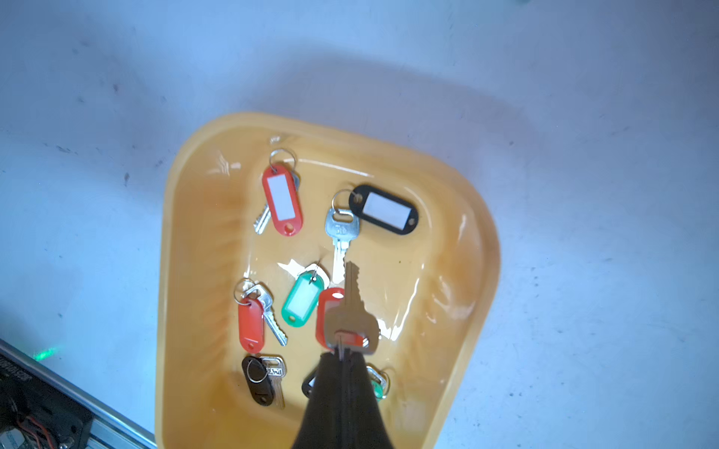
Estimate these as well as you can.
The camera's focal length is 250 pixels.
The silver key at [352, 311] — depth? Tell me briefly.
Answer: I'd estimate 0.104 m.
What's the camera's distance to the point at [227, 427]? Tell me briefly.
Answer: 0.210 m from the camera.
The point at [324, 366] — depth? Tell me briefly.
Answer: The camera is 0.084 m from the point at [324, 366].
